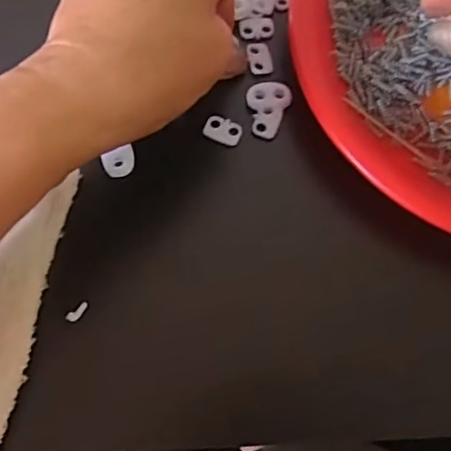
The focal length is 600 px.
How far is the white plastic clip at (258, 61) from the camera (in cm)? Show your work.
Edges: (259, 42), (259, 75)
Real span ≈ 1.7 cm
Span in pixels = 75 − 42 = 33 px
Distance = focal length × real span / span in pixels = 600 × 1.7 / 33 = 30.9 cm
